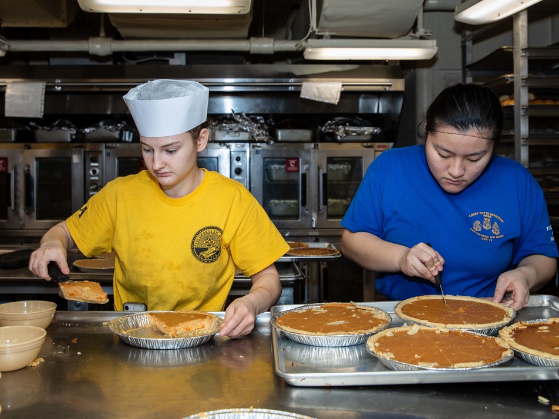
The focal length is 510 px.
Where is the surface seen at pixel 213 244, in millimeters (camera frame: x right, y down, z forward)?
(-241, 127, 1841)

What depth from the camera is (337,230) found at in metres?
5.15

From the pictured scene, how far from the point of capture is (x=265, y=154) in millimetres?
5096

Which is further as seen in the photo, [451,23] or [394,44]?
[451,23]

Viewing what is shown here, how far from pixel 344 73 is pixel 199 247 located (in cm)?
377

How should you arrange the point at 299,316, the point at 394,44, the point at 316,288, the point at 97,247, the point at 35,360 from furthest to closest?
the point at 316,288, the point at 394,44, the point at 97,247, the point at 299,316, the point at 35,360

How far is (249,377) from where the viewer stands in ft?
4.19

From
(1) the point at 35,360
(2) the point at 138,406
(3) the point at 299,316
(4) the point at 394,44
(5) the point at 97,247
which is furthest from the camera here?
(4) the point at 394,44

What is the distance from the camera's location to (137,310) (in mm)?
1767

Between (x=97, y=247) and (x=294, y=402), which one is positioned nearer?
(x=294, y=402)

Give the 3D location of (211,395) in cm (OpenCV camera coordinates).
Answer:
(-16, 43, 117)

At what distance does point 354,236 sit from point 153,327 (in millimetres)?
817

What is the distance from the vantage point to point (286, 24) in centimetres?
603

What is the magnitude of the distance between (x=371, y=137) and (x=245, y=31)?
5.33 ft

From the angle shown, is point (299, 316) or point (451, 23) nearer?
point (299, 316)

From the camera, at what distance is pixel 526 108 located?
150 inches

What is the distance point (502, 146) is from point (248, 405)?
4.02 metres

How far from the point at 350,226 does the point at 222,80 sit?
3.45 m

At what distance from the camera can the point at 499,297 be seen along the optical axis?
173 cm

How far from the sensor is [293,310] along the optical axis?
174 cm

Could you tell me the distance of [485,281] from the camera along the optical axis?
1.93 meters

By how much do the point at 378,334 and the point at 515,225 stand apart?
0.79 m

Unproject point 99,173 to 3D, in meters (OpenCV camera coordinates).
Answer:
(-1.81, -0.36, 5.07)
